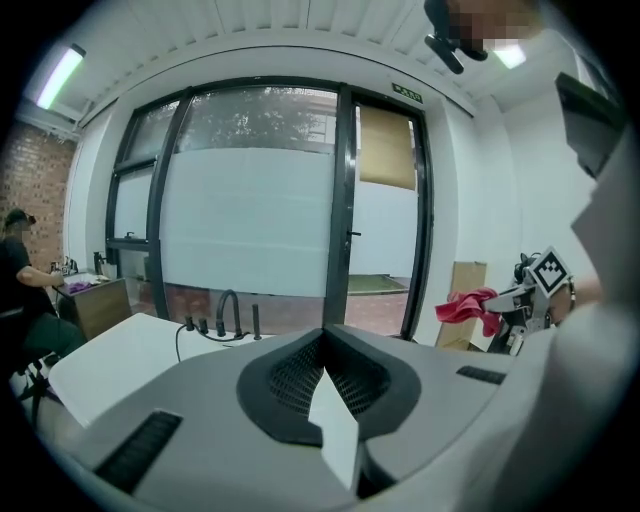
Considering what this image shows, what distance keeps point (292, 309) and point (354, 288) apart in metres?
0.558

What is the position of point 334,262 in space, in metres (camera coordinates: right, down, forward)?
(0.099, 0.050, 1.161)

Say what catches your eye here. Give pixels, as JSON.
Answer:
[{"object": "glass doors", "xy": [250, 220]}]

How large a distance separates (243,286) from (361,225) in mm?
1067

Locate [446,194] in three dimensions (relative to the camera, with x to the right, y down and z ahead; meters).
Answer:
(1.118, -0.553, 1.072)

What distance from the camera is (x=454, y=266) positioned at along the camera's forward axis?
101.0 cm

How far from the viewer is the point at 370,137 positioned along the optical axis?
3.663ft

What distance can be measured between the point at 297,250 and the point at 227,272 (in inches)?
22.74

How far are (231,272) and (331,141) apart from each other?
4.347ft

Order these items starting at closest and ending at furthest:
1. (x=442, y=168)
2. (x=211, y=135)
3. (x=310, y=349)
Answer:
(x=310, y=349), (x=211, y=135), (x=442, y=168)

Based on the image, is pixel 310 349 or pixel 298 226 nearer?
pixel 310 349

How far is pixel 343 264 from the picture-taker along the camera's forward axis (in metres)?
1.198

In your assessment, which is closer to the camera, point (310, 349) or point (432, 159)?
point (310, 349)

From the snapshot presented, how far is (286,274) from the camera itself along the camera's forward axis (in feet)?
3.758

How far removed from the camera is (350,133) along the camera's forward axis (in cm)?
106.4

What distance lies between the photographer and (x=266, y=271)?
111.4 cm

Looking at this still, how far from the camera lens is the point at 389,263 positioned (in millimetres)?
1293

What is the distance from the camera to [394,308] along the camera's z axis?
1440mm
